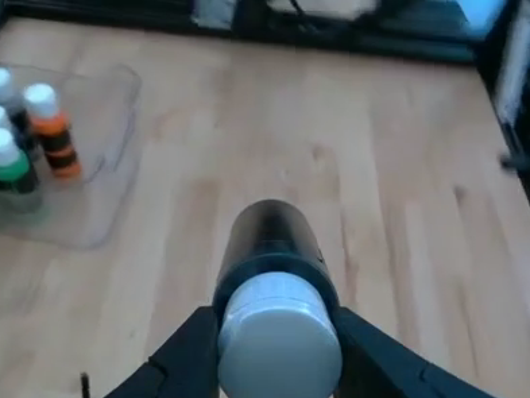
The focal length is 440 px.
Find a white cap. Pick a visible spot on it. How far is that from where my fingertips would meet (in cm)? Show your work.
Where the fingertips would meet: pixel (274, 323), depth: about 11.0 cm
White cap: pixel (279, 350), depth: about 8.8 cm
Ahead = object depth - fingertip depth = 8.8 - 11.0 = -2.2 cm
Right of the fingertips: about -0.1 cm
Down from the fingertips: about 0.2 cm
Total distance = sqrt(ahead^2 + right^2 + down^2) = sqrt((-2.2)^2 + (-0.1)^2 + 0.2^2) = 2.2 cm
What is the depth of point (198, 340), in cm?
8.5
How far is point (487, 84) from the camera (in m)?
0.642
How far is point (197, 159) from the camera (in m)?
0.520
